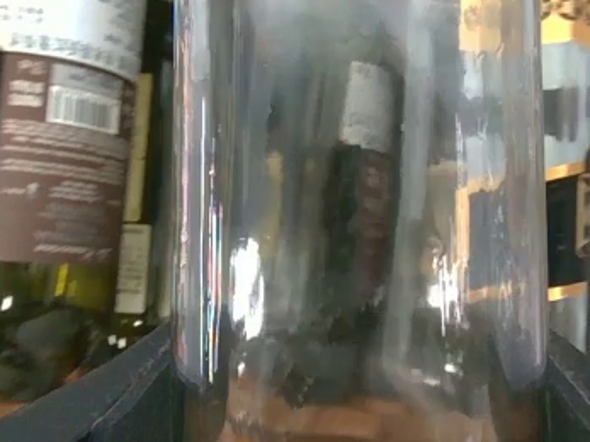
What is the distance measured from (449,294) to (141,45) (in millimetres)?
266

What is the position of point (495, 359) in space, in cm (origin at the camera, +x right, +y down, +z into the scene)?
(2.8, 1.9, 9.8)

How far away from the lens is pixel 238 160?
0.329 feet

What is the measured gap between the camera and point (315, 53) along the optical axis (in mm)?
98

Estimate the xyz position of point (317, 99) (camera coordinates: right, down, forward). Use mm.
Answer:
(3, -16, 98)

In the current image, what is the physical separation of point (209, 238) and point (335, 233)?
0.059ft

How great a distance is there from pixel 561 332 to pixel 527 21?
0.14 metres

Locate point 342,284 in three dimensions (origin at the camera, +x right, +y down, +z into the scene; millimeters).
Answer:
(6, 8, 96)

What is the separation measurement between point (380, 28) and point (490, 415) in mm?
54

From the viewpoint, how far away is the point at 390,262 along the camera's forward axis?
96 millimetres

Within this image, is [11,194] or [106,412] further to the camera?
[11,194]

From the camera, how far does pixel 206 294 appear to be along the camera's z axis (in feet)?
0.34

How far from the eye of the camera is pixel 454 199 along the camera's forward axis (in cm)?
9.8

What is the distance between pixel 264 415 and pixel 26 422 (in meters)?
0.03

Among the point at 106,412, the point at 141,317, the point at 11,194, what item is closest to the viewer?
the point at 106,412

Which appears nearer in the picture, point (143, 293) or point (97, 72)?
point (97, 72)

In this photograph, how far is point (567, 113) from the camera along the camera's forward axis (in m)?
0.23

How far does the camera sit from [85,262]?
11.67 inches

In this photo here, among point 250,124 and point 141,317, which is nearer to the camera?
point 250,124

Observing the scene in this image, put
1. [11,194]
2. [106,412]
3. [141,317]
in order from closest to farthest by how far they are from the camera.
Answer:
1. [106,412]
2. [11,194]
3. [141,317]

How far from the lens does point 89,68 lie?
296 millimetres

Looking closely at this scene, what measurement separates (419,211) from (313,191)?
1.4 cm

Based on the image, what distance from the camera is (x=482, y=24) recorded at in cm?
10.1
